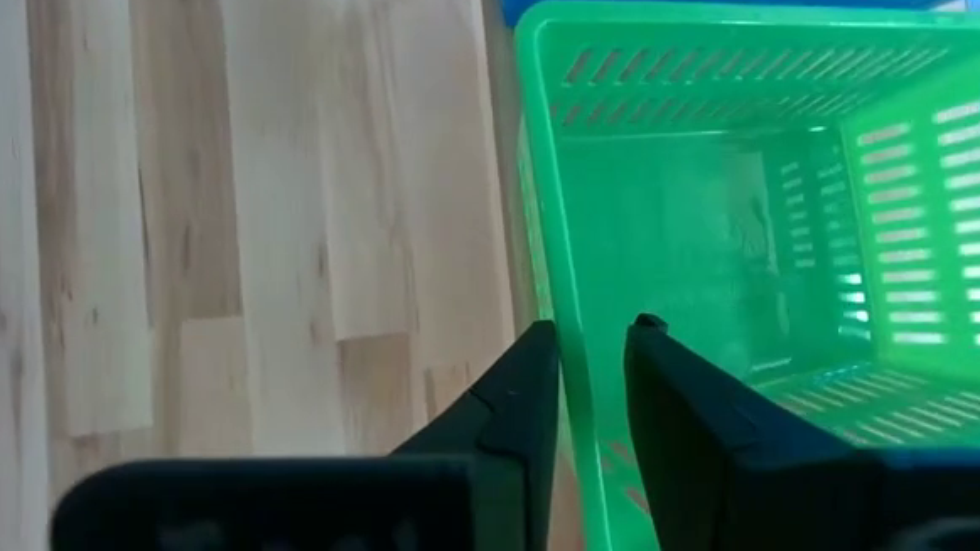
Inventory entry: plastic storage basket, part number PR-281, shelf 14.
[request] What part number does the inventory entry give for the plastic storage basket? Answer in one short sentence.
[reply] The part number is PR-281.
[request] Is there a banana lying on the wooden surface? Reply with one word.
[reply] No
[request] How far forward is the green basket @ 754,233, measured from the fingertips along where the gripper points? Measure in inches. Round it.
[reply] The fingertips would come level with the green basket @ 754,233 after a forward move of 3 inches.
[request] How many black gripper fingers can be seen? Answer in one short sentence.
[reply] There are two black gripper fingers.
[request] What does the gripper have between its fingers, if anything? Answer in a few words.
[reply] The rim of a green plastic basket
